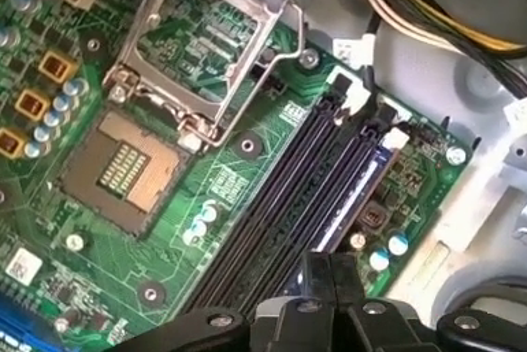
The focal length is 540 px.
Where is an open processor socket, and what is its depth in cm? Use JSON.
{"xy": [134, 173], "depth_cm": 22.3}
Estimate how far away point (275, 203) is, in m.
0.22
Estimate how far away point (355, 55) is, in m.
0.23
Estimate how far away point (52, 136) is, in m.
0.22
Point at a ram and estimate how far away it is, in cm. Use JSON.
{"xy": [346, 211], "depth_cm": 21.0}
